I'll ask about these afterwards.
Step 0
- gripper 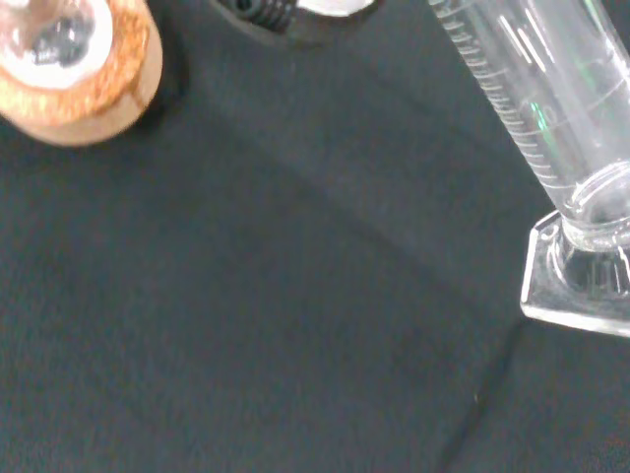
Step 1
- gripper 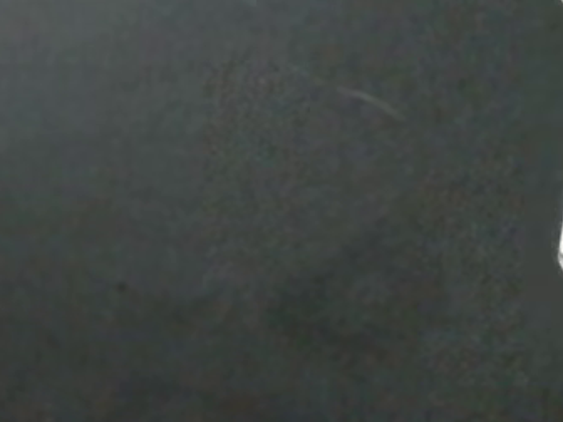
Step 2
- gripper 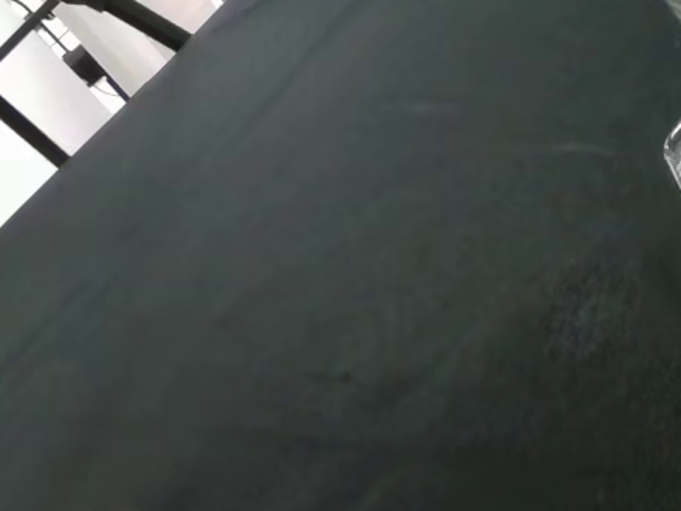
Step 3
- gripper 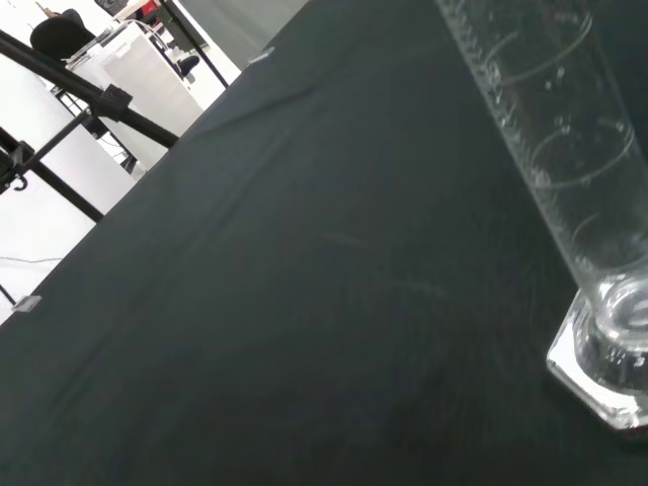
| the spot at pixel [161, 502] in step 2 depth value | 9.3 in. |
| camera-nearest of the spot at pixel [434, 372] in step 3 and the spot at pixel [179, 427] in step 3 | The spot at pixel [434, 372] in step 3. |
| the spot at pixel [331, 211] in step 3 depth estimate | 14.7 in. |
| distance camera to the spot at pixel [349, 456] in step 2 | 8.0 in. |
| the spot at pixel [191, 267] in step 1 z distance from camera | 9.9 in. |
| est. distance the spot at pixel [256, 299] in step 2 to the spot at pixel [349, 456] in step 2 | 3.9 in. |
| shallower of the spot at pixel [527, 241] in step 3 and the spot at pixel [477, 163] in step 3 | The spot at pixel [527, 241] in step 3. |
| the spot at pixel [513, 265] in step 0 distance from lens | 11.1 in. |
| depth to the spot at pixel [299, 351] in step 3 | 11.3 in. |
